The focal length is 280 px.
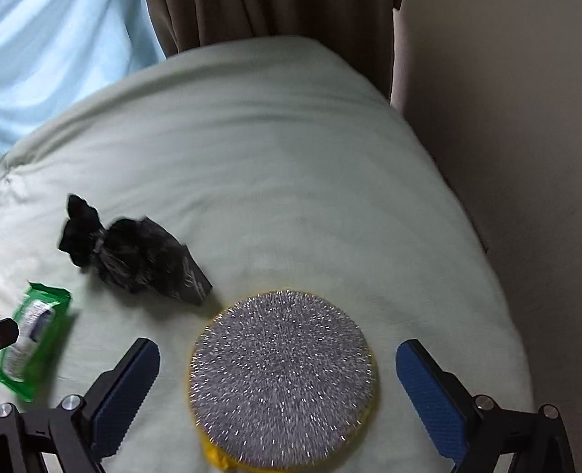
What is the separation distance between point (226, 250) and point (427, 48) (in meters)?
0.490

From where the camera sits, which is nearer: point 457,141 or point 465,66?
point 465,66

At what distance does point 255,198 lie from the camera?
0.756ft

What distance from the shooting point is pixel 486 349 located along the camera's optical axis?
5.31 inches

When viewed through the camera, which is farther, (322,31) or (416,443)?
(322,31)

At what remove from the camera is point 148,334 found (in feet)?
0.551

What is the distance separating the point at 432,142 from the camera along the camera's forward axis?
1.509 feet

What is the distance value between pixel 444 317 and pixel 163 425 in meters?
0.190

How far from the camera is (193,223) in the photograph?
223 millimetres

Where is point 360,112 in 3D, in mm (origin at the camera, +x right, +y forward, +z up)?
(78, 287, 140)

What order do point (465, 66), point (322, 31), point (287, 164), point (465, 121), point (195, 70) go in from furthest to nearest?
point (322, 31), point (195, 70), point (465, 121), point (465, 66), point (287, 164)

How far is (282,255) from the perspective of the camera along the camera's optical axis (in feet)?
0.643

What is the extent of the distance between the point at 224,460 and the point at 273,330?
0.269 feet

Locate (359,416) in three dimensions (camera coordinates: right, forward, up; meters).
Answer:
(0.037, 0.120, -0.092)

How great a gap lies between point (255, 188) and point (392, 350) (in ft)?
0.546

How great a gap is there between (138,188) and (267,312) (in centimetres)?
20.2

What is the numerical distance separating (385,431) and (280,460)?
60 millimetres

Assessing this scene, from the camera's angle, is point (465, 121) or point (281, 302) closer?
point (281, 302)

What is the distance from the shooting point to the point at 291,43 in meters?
0.408

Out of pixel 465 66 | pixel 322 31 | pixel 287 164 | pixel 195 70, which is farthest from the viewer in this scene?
pixel 322 31

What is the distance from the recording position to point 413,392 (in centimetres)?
8.9

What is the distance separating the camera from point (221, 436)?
0.114 metres

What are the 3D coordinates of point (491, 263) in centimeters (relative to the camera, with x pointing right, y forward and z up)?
(30.2, 34.0, -3.3)
